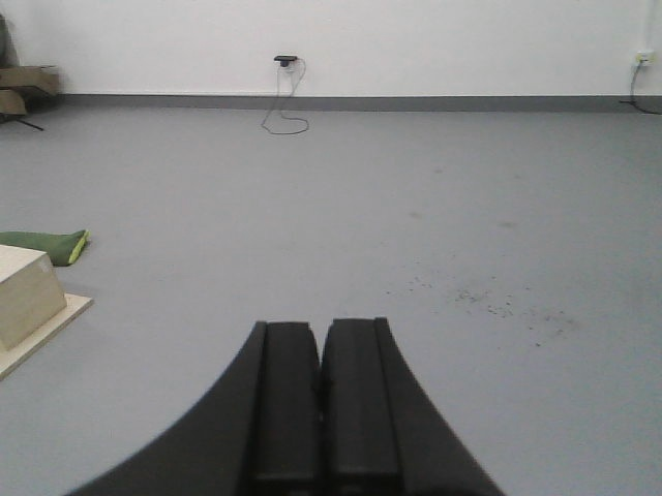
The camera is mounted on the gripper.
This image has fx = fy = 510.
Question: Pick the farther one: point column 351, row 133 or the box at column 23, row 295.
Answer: point column 351, row 133

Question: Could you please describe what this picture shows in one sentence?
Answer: A black two-fingered gripper points out over a mostly empty grey floor, with a pale block-like object and a green item at the left, some brown cardboard farther back, and a small dark device with a cable by the white wall.

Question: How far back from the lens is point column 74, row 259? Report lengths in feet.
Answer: 6.2 ft

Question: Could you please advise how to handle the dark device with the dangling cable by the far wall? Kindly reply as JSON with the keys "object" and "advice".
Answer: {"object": "dark device with a dangling cable", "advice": "Hold it gently by its body and avoid pulling or snagging the cable."}

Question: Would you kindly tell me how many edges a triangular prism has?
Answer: Nine edges

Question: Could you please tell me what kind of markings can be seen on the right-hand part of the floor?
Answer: Scattered dark specks and smudges

